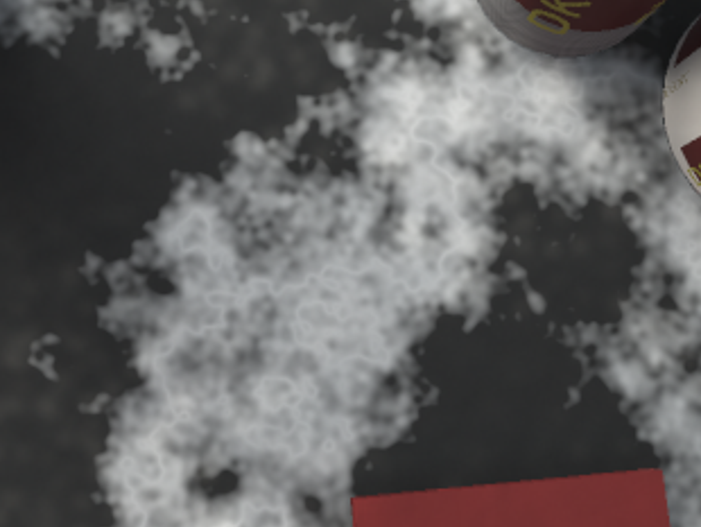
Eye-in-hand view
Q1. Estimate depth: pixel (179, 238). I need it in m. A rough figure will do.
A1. I'd say 0.22 m.

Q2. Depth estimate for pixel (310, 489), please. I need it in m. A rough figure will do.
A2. I'd say 0.21 m.

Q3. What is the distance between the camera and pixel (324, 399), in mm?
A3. Maybe 216 mm.

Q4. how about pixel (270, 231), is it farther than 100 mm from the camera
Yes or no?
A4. yes

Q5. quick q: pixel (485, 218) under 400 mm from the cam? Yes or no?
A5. yes

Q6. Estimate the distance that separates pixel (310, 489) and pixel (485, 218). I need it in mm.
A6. Somewhere around 90 mm.

